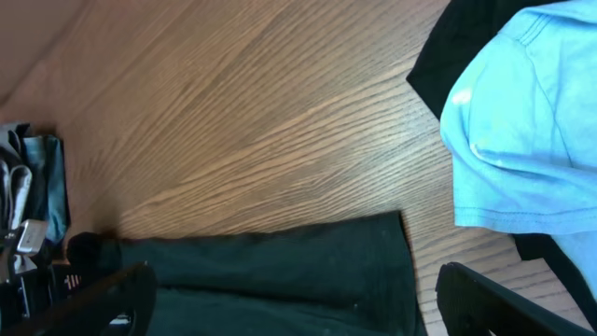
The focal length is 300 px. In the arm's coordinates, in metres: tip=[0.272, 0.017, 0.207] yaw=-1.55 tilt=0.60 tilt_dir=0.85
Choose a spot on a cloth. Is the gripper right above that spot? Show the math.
Cloth: pixel (315, 279)
Spot straight below the gripper: (399, 196)
Error right in the picture ≈ -0.085 m
Error up in the picture ≈ -0.097 m
Picture right, in the arm's axes = (cos(yaw), sin(yaw)) = (cos(-1.55), sin(-1.55)) = (0.021, -1.000)
Picture up, in the arm's axes = (-sin(yaw), cos(yaw)) = (1.000, 0.021)
Move = error right × picture right + error up × picture up = -0.085 × (0.021, -1.000) + (-0.097) × (1.000, 0.021) = (-0.099, 0.083) m
Target = tip + move = (0.272, 0.017) + (-0.099, 0.083) = (0.173, 0.100) m
Length of the move = √((-0.099)² + 0.083²) = 0.129 m
Lined up (within 0.02 m)? 0.129 ≥ 0.02, so no
